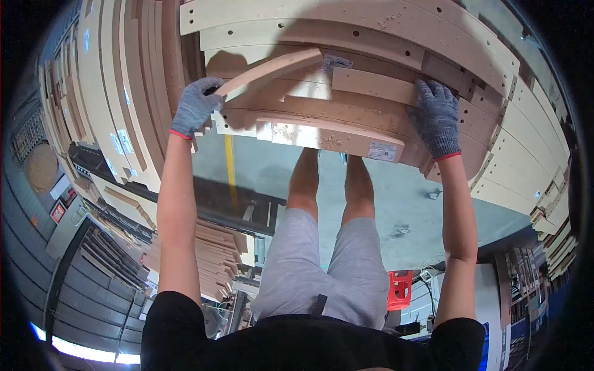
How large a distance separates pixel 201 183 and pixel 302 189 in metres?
1.047

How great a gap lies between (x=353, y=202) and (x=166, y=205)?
606mm

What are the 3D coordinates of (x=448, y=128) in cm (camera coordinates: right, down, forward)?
(29.4, -12.1, 25.4)

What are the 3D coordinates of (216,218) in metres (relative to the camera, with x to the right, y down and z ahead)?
(-0.620, 0.212, 1.443)

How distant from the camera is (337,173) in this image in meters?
1.249

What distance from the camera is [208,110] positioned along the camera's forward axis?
0.305m

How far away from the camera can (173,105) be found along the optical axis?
0.350 meters

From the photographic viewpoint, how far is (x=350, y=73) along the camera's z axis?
0.311 m

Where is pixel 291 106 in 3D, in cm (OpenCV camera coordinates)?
(-0.2, -19.7, 40.4)

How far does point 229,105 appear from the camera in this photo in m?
0.412

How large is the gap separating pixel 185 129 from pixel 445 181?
0.513 m

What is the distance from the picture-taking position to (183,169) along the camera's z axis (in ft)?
1.045

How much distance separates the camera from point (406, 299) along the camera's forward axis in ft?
5.263

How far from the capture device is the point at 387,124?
383 mm

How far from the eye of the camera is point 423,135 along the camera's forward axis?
0.976ft

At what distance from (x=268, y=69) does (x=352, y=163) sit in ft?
2.096
